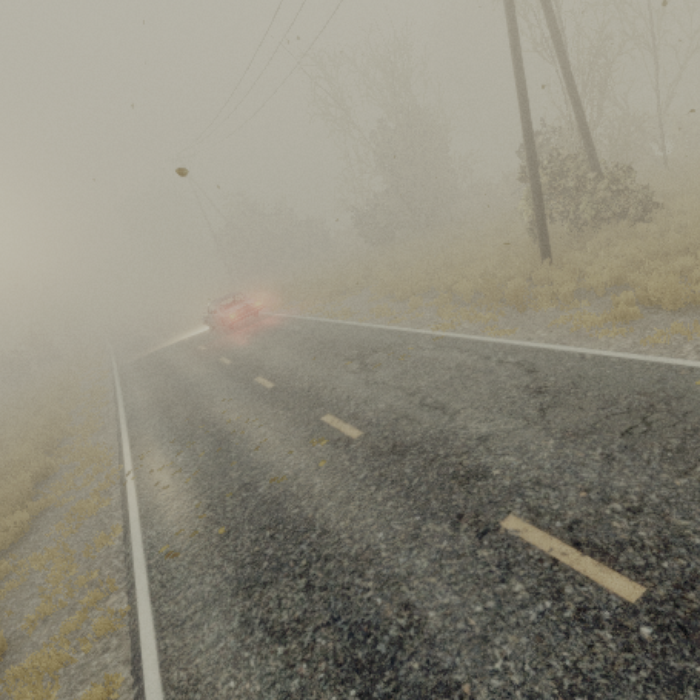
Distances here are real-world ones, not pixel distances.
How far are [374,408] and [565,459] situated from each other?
13.0 ft

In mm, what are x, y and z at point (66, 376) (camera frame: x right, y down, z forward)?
(-16221, 1649, 30489)

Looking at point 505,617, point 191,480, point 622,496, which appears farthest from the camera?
point 191,480

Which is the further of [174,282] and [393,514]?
[174,282]

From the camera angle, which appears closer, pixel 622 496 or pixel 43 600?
pixel 622 496

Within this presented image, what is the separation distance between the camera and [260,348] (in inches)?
680

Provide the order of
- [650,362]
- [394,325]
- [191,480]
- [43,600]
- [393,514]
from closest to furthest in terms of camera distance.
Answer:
[393,514], [650,362], [43,600], [191,480], [394,325]

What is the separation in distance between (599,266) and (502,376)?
16.5ft

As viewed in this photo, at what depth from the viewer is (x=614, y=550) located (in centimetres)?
389

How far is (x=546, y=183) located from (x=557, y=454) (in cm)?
1221

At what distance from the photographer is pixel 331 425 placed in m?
8.78

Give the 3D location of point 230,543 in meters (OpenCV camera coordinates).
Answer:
(-1.58, 2.62, 6.67)

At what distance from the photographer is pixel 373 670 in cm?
390

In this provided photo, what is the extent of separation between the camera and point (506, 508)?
4.92m

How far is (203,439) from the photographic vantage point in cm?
1101

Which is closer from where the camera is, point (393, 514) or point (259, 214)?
point (393, 514)

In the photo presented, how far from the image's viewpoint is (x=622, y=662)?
306 centimetres

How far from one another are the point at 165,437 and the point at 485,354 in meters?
7.97

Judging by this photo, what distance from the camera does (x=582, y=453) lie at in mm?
5239

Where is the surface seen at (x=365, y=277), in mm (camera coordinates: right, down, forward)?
(835, -3334, 23460)

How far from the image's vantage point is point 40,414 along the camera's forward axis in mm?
21954
